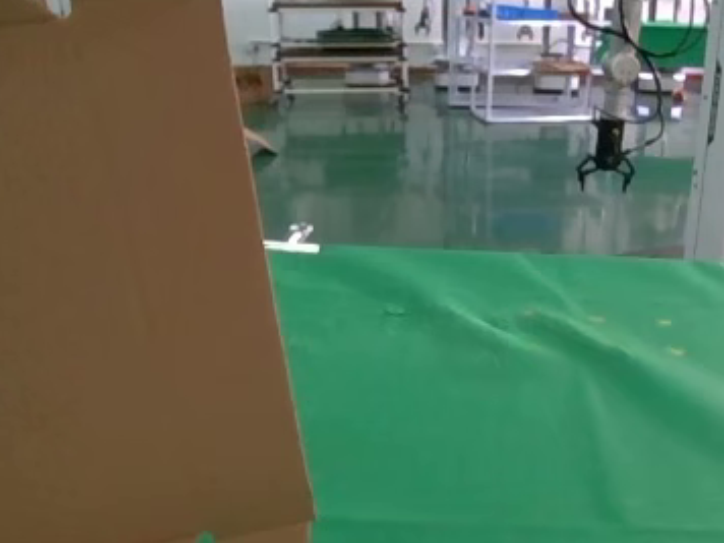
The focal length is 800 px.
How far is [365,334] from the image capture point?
636 mm

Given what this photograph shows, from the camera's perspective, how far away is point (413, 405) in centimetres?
53.1

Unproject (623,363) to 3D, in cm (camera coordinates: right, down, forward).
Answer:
(19.1, 6.7, 56.3)

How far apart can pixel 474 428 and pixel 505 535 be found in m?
0.10

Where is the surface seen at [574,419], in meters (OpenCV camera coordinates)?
(0.138, 0.096, 0.502)

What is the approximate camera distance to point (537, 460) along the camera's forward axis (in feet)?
1.52

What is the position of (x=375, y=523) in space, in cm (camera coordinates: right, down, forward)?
(0.7, 13.4, 42.1)

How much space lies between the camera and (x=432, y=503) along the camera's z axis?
0.43 metres

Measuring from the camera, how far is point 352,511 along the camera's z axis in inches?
17.06

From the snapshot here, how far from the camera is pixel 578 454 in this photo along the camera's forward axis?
468 mm

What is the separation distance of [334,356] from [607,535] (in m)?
0.26

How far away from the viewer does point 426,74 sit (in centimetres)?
539.9

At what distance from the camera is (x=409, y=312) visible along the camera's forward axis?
0.67 m

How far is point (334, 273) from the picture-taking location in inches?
29.31
